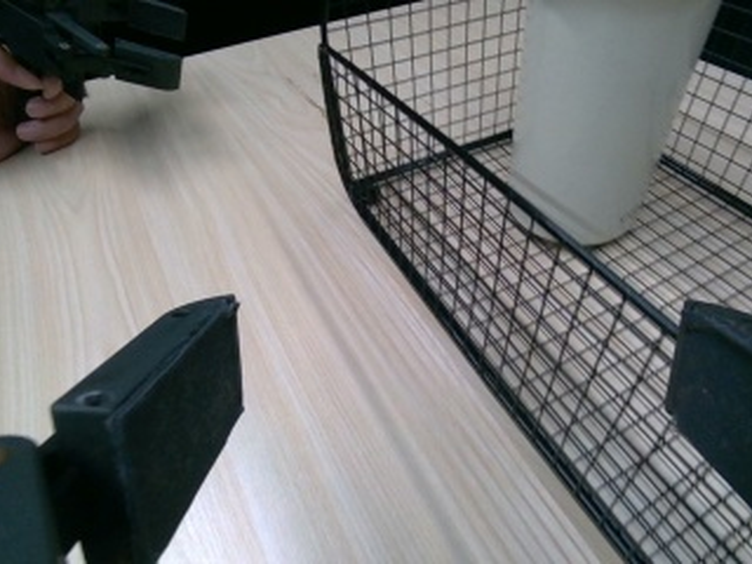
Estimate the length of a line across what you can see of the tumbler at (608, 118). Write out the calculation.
True size ≈ 7.3 cm
Edges: (515, 109), (669, 125)
Apparent size = √((669 − 515)² + (125 − 109)²) = 155 px
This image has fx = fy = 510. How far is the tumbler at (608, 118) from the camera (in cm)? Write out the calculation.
Depth = focal length × true size ÷ apparent size = 510 × 7.3 ÷ 155 = 24.0 cm
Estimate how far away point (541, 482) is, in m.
0.203
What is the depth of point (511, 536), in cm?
19.0
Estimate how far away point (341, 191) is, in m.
0.346
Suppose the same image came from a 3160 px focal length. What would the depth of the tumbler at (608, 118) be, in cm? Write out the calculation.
Depth = focal length × true size ÷ apparent size = 3160 × 7.3 ÷ 155 = 148.8 cm
